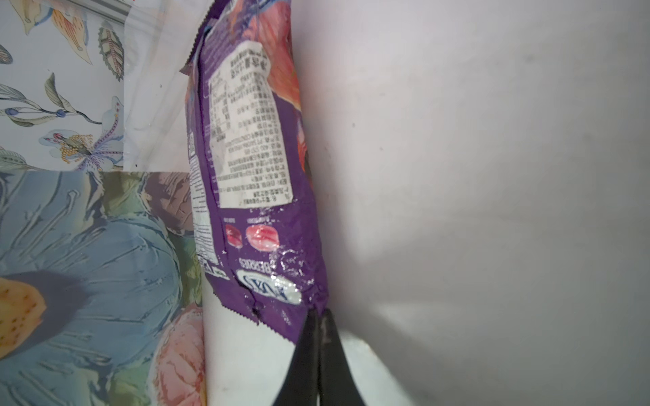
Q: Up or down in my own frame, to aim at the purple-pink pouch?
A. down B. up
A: B
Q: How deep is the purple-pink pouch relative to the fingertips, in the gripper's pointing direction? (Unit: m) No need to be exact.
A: 0.02 m
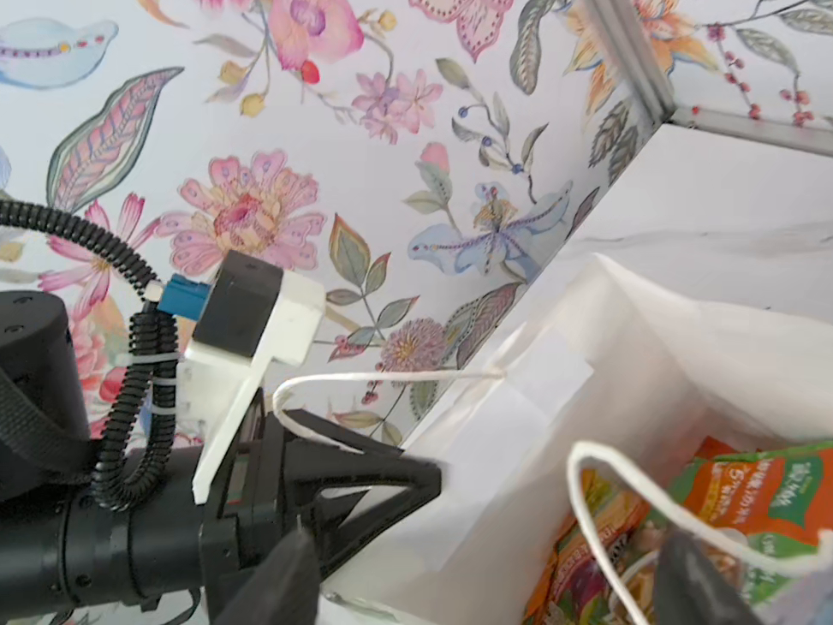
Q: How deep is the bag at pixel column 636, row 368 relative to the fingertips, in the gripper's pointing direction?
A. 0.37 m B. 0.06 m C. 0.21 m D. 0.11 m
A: C
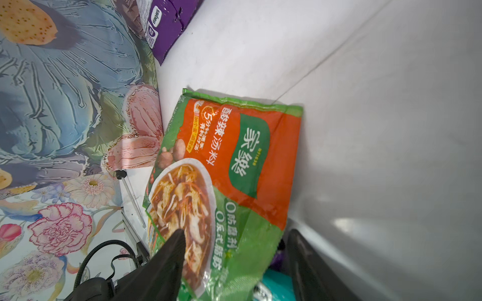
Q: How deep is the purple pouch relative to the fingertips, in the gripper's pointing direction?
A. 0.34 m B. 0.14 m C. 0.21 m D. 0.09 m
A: B
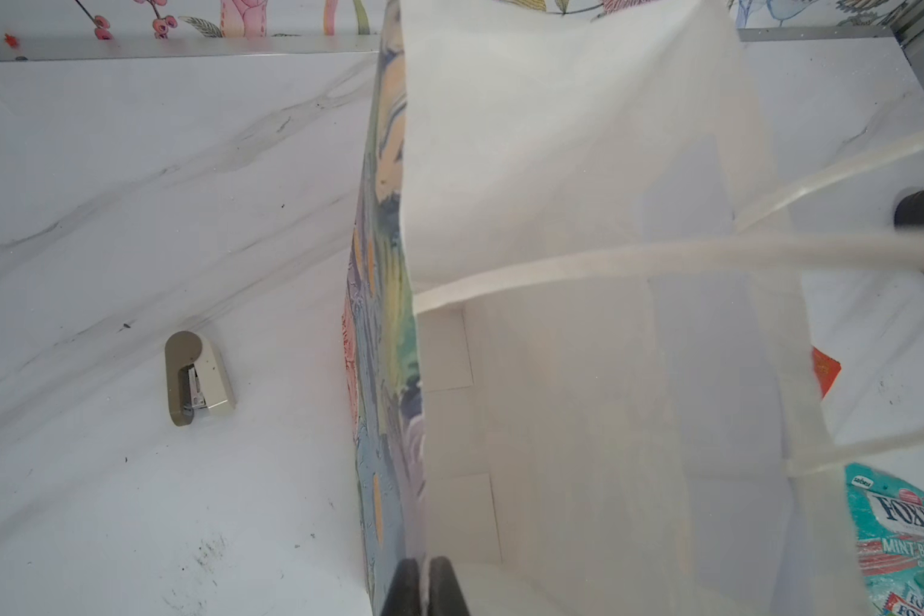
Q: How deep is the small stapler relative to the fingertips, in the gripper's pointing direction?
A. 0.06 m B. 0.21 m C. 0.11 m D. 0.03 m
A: B
